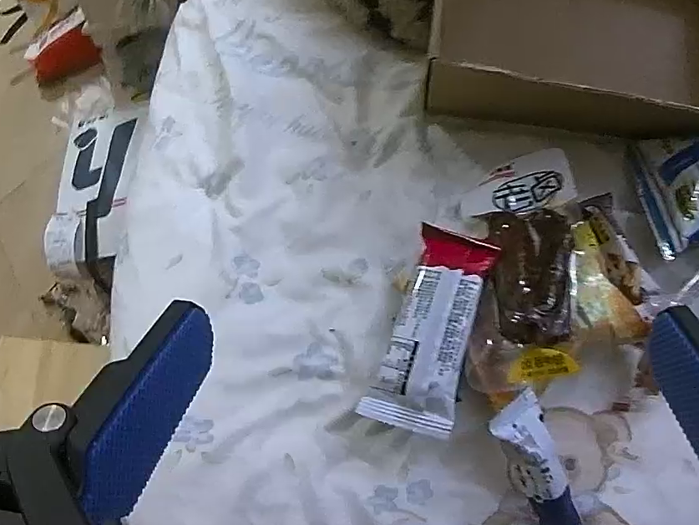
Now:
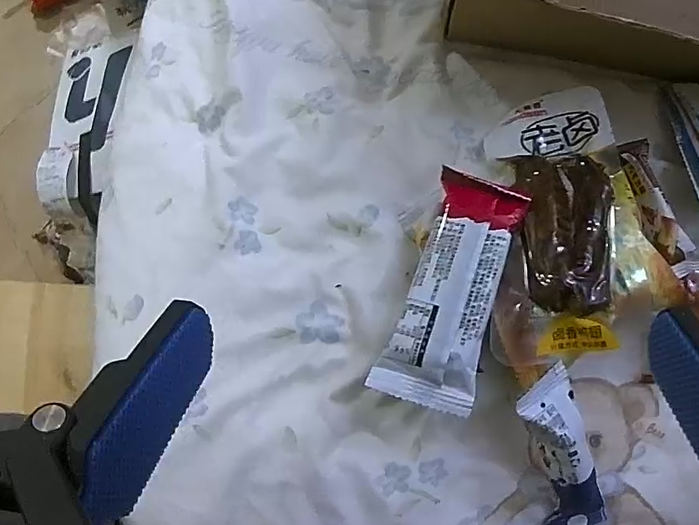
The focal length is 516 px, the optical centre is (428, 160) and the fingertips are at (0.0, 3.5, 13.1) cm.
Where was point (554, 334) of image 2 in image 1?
[522, 364]
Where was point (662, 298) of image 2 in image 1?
[625, 330]
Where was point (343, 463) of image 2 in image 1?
[337, 485]
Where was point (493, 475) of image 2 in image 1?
[476, 495]
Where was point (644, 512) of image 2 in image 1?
out of view
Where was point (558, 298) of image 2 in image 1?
[525, 332]
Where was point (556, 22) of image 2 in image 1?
[522, 92]
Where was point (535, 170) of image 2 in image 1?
[505, 223]
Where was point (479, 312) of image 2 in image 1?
[455, 346]
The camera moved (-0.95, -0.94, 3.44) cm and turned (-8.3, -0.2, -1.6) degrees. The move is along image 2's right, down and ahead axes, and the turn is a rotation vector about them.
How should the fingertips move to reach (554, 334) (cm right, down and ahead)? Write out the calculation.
Match in image 1: (522, 364)
Lens distortion: too large to triangulate
Estimated depth ≈ 20.1 cm
Right of the camera ≈ 5.2 cm
Down from the camera ≈ 7.3 cm
From the fingertips = (right, down, depth) - fingertips = (5.2, 7.3, 20.1) - (0.0, 3.5, 13.1) = (5.2, 3.8, 7.0) cm
Would the fingertips close on that exact spot? no
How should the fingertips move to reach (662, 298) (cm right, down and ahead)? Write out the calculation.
Match in image 1: (625, 330)
Lens distortion: too large to triangulate
Estimated depth ≈ 21.8 cm
Right of the camera ≈ 11.0 cm
Down from the camera ≈ 6.5 cm
From the fingertips = (right, down, depth) - fingertips = (11.0, 6.5, 21.8) - (0.0, 3.5, 13.1) = (11.0, 3.0, 8.7) cm
Would the fingertips close on that exact spot? no
